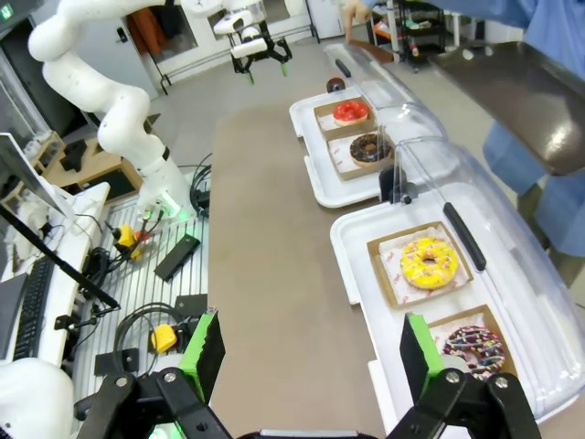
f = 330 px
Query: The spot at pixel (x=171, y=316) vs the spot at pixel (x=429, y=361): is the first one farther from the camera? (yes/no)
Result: yes
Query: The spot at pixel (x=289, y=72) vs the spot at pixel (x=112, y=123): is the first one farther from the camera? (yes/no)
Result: yes
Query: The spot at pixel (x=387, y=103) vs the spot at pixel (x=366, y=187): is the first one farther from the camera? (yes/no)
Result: no
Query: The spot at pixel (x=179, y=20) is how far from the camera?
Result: about 334.4 centimetres
